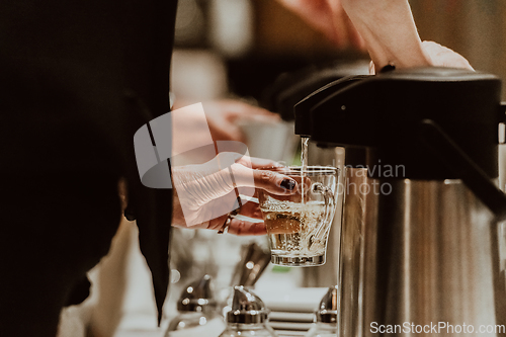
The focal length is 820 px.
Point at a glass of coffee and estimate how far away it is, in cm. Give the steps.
Location: (301, 216)
Edge pixels: (286, 265), (315, 166)
Size in the image = sqrt((315 - 286)^2 + (265 - 166)^2) = 103 px
True size: about 10.3 cm
Distance from the camera = focal length * true size / size in the image = 820 * 10.3 / 103 = 82.0 cm
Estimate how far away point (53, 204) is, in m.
0.942
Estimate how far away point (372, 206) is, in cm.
75.2
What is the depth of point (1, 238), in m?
0.943
